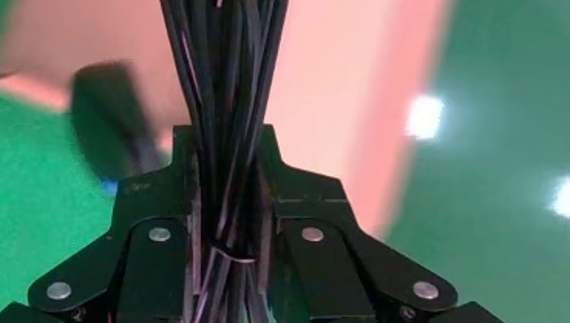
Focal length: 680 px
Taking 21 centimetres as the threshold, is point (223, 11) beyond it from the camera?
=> Nope
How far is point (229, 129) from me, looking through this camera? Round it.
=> 14 centimetres
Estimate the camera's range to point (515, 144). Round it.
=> 74 centimetres
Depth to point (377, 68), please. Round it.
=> 60 centimetres
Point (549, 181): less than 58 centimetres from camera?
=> Nope
